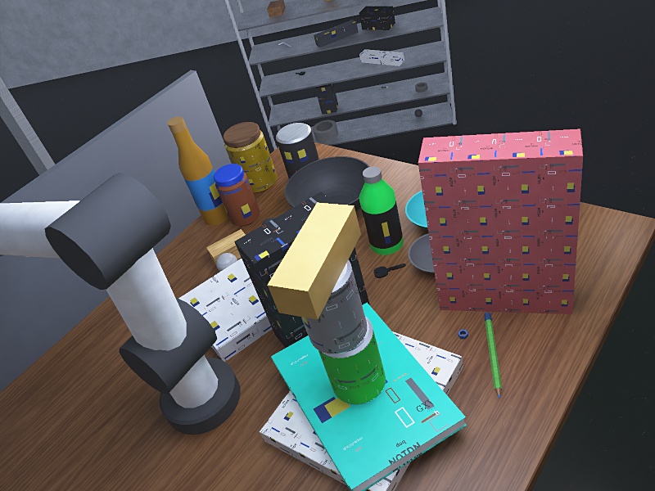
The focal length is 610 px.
Input: Please compute the straight-line distance between the jar located at <237, 195> and the key located at <385, 271>. (in cm)
Output: 33.3
Input: In the actual world, the spot at <303, 422> is how far from the bottle located at <197, 174>, in cm?
Output: 55.0
Input: I wonder if the spot at <86, 235> is further away from the camera than the spot at <222, 316>. Write 1 for yes and 0 for no.
Output: 0
